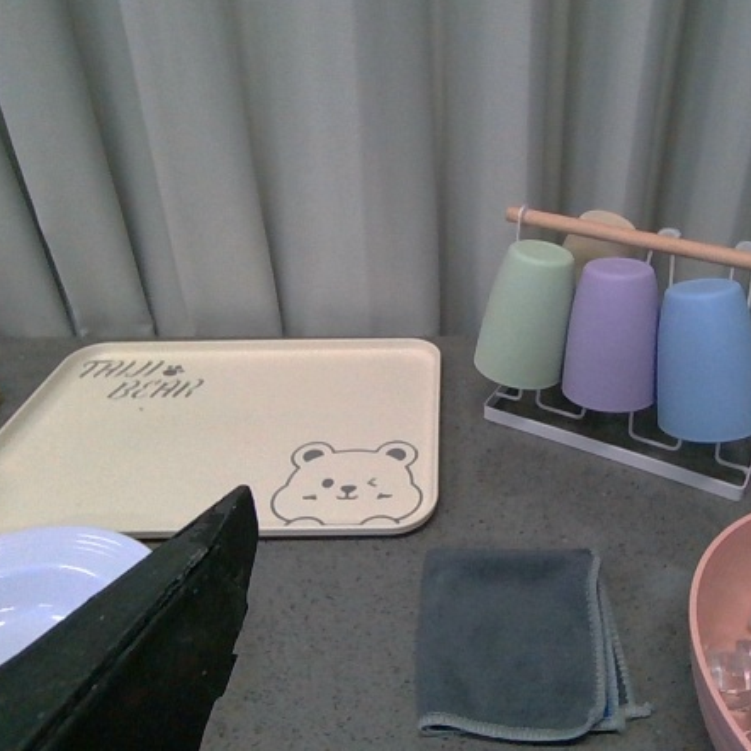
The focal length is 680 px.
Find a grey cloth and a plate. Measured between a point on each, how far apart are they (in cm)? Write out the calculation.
Grey cloth: at (519, 653), depth ≈ 40.5 cm
Plate: at (136, 435), depth ≈ 61.0 cm
Offset across the image ≈ 34.7 cm
Depth offset = 61.0 − 40.5 = 20.5 cm
Distance = √(offset across the image² + depth offset²) = √(34.7² + 20.5²) = 40.3 cm
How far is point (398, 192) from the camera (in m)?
0.679
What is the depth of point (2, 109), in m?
0.615
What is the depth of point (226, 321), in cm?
75.2
